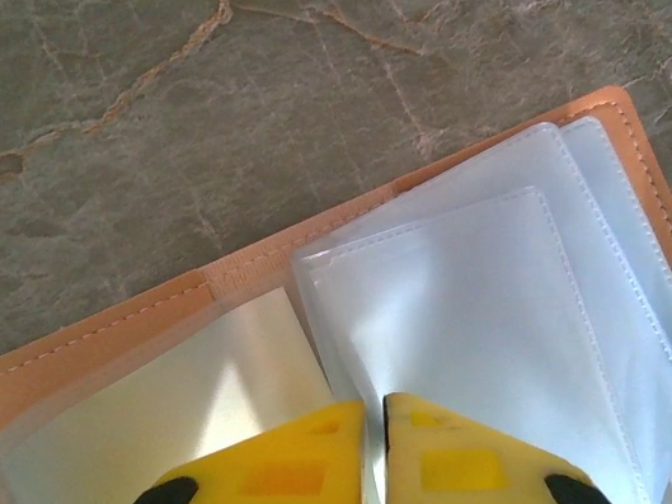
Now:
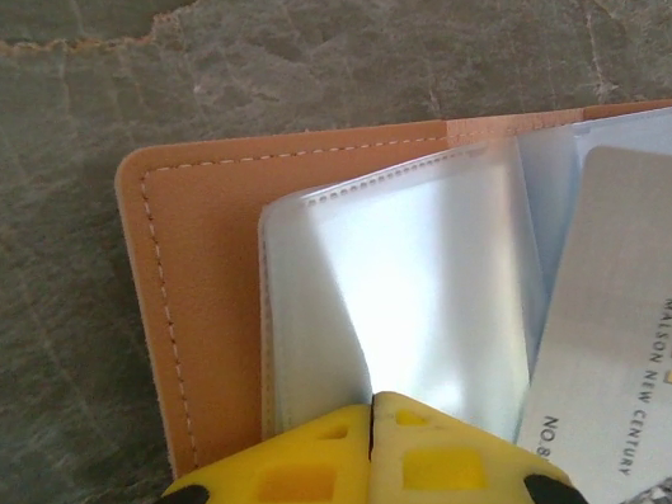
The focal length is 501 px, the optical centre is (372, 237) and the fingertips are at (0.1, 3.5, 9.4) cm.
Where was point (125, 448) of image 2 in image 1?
out of view
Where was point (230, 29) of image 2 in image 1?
out of view
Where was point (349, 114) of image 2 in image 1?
[118, 266]
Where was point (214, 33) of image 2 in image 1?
out of view
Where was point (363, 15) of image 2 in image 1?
[113, 170]
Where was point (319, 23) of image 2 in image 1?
[70, 194]
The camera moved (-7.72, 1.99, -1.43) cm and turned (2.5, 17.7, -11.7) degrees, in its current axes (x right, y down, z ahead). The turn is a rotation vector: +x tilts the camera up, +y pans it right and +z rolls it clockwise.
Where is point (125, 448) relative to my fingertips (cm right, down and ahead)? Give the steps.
In image 1: out of view, so can't triangulate
Estimated depth ≈ 8.0 cm
Right of the camera = (x − centre x) × depth / focal length = (125 − 372) × 8.0 / 501 = -3.9 cm
Down from the camera = (y − centre y) × depth / focal length = (448 − 237) × 8.0 / 501 = 3.4 cm
From the fingertips = (right, down, depth) − fingertips = (-3.9, 3.4, 8.0) − (0.1, 3.5, 9.4) = (-4.0, -0.1, -1.4) cm
Between the fingers? maybe
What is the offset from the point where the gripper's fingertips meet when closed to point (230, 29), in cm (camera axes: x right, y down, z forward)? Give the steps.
In image 1: out of view, so can't triangulate
Estimated depth ≈ 8.7 cm
Right of the camera = (x − centre x) × depth / focal length = (230 − 372) × 8.7 / 501 = -2.5 cm
Down from the camera = (y − centre y) × depth / focal length = (29 − 237) × 8.7 / 501 = -3.6 cm
From the fingertips = (right, down, depth) − fingertips = (-2.5, -3.6, 8.7) − (0.1, 3.5, 9.4) = (-2.6, -7.1, -0.7) cm
Between the fingers? no
